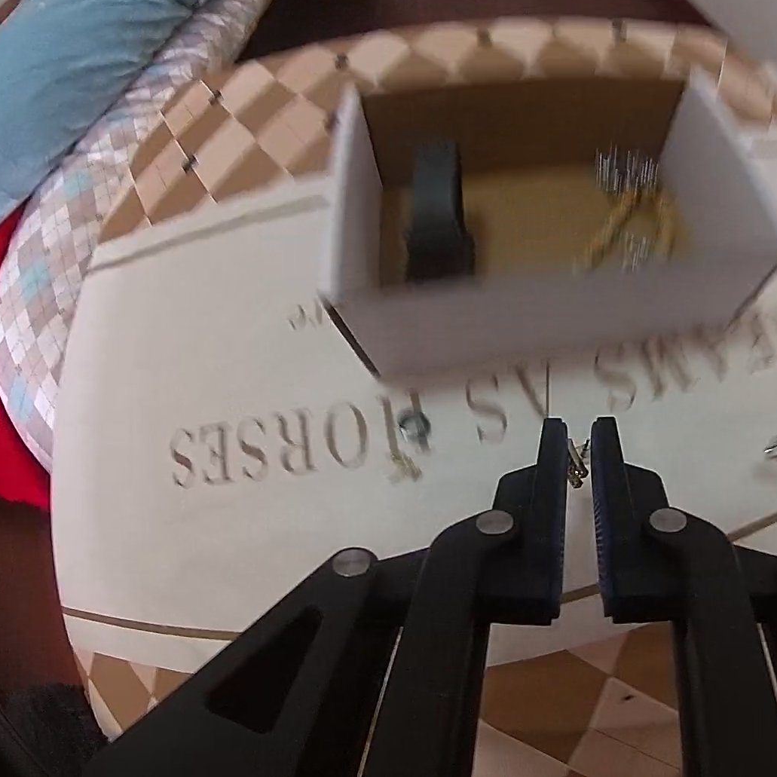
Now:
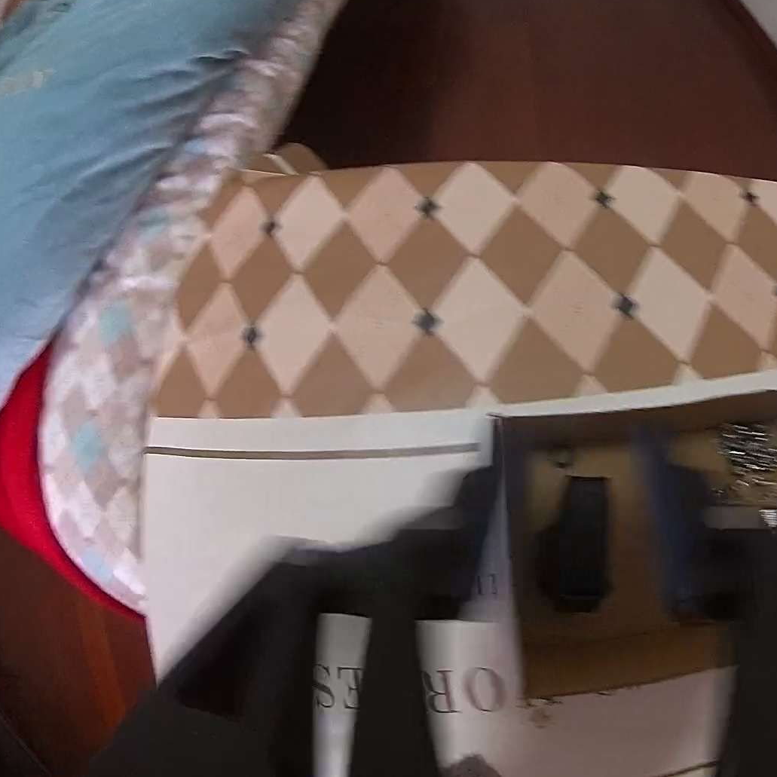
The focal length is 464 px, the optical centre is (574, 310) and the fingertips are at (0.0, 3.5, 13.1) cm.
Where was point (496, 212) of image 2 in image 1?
[394, 55]
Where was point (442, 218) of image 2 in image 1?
[350, 65]
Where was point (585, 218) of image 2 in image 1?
[469, 49]
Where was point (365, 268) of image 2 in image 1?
[285, 101]
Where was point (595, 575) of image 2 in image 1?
[444, 216]
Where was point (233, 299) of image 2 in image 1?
[177, 147]
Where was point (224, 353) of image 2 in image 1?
[165, 180]
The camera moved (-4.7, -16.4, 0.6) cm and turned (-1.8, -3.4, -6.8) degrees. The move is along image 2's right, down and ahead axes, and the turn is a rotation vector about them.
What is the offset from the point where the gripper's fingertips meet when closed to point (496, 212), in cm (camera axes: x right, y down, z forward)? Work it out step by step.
In image 1: (394, 55)
Lens distortion: too large to triangulate
Depth by eye ≈ 30.5 cm
Right of the camera ≈ -5.3 cm
Down from the camera ≈ -6.6 cm
Offset = (right, down, depth) − fingertips = (-5.3, -6.6, 30.5) − (0.0, 3.5, 13.1) = (-5.3, -10.1, 17.4) cm
Between the fingers? no
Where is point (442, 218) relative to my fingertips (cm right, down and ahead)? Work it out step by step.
In image 1: (350, 65)
Lens distortion: too large to triangulate
Depth by eye ≈ 29.7 cm
Right of the camera ≈ -8.9 cm
Down from the camera ≈ -6.1 cm
Offset = (right, down, depth) − fingertips = (-8.9, -6.1, 29.7) − (0.0, 3.5, 13.1) = (-8.9, -9.6, 16.6) cm
Between the fingers? no
